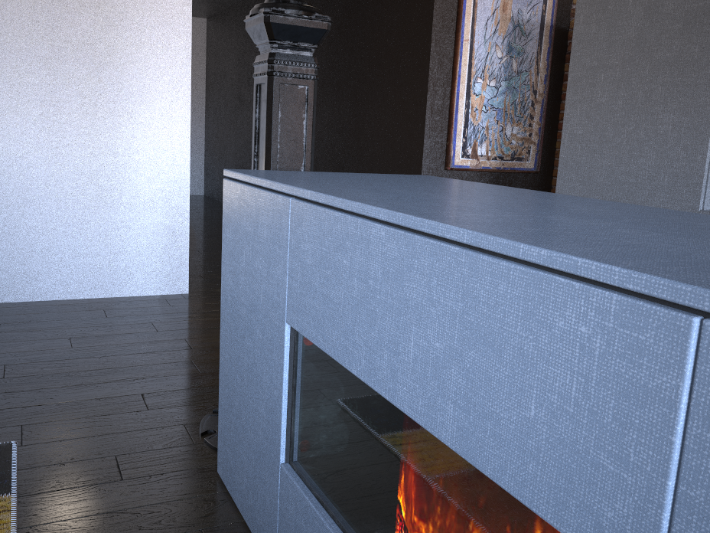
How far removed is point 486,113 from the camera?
4.50 metres

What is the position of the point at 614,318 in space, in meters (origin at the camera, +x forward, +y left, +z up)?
(0.59, -0.23, -0.05)

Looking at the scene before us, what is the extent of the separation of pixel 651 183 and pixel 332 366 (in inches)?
104

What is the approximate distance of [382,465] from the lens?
1032 millimetres

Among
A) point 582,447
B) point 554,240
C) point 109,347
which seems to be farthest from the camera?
point 109,347

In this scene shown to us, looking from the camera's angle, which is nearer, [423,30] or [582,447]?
[582,447]

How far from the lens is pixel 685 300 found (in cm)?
53

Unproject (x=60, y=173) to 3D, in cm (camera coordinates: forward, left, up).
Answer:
(349, 152, 48)

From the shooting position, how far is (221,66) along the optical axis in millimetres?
8680

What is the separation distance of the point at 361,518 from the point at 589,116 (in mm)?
3091

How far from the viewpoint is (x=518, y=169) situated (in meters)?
4.71

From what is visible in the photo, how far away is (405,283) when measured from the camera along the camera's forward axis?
3.00 ft

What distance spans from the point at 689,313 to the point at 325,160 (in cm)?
539

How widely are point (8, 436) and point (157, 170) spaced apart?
77.1 inches

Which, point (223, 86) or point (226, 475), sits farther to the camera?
point (223, 86)

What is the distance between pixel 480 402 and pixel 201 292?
3.33m

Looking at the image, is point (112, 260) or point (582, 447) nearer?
point (582, 447)

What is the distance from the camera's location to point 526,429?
0.70 meters

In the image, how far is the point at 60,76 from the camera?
134 inches

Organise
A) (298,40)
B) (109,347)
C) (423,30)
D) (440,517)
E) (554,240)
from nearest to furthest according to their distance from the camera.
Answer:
(554,240), (440,517), (298,40), (109,347), (423,30)

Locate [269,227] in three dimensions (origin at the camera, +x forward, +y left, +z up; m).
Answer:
(1.41, 0.18, 0.08)

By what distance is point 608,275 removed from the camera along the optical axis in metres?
0.60

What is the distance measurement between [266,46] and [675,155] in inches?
84.9
